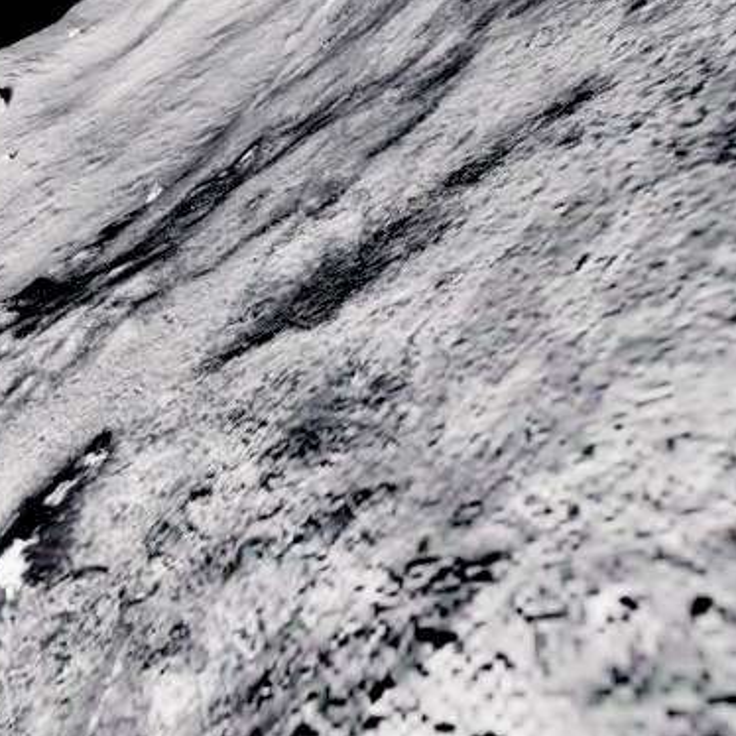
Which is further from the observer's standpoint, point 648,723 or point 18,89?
point 18,89

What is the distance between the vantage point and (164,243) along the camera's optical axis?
5.09 meters

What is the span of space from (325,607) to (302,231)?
2289 mm

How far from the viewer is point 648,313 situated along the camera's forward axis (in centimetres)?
150

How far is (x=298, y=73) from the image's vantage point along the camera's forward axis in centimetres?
739

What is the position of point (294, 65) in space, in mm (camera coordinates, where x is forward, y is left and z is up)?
(7782, 883, 3496)

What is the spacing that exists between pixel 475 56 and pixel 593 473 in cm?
310

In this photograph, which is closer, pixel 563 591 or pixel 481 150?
pixel 563 591

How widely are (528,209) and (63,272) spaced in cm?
616

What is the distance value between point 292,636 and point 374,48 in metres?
5.21

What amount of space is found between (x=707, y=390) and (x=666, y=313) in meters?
0.26

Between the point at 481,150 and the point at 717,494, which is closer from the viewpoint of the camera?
the point at 717,494

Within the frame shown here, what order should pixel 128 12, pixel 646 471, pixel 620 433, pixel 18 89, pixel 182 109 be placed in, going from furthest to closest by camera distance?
pixel 128 12
pixel 18 89
pixel 182 109
pixel 620 433
pixel 646 471

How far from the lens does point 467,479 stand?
4.82ft

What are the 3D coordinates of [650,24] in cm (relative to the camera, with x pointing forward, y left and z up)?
(261, -108, 130)

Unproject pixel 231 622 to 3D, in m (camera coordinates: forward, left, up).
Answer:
(1.66, 0.38, -0.70)

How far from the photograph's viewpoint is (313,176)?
391 cm

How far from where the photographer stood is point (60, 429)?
10.9ft

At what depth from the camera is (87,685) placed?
74.4 inches

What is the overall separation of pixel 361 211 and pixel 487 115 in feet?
2.28

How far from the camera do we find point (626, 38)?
264cm

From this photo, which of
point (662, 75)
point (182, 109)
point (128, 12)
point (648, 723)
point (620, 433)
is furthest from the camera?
point (128, 12)

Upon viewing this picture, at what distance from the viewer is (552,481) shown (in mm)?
1330
